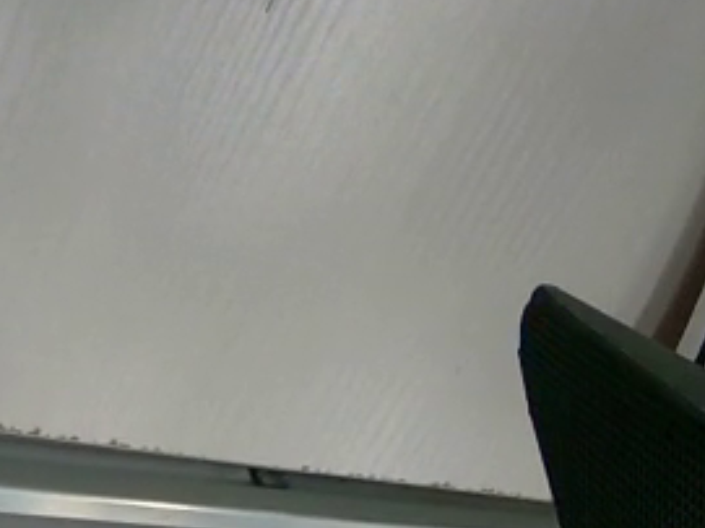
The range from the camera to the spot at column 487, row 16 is 9.1 inches.
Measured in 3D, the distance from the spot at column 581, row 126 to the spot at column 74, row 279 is 5.1 inches.
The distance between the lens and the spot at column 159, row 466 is 11.1 inches.
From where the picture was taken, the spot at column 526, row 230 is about 10.8 inches away.
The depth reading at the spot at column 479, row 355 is 11.7 inches.
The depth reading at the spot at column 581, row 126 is 10.2 inches.
